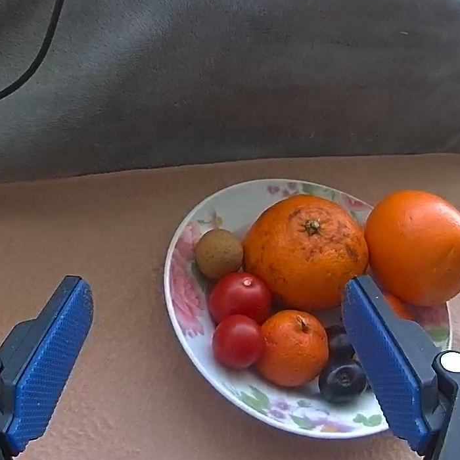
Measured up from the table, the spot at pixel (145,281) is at 0.0cm.
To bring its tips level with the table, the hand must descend 9.4cm.
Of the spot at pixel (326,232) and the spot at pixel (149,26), the spot at pixel (326,232) is lower.
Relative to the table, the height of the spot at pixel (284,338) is 3.5cm.
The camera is 20.5cm above the table.
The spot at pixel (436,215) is 7.9cm above the table.
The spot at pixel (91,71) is 9.4cm above the table.
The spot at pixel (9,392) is 12.3cm above the table.
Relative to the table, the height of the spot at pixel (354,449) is 0.0cm.
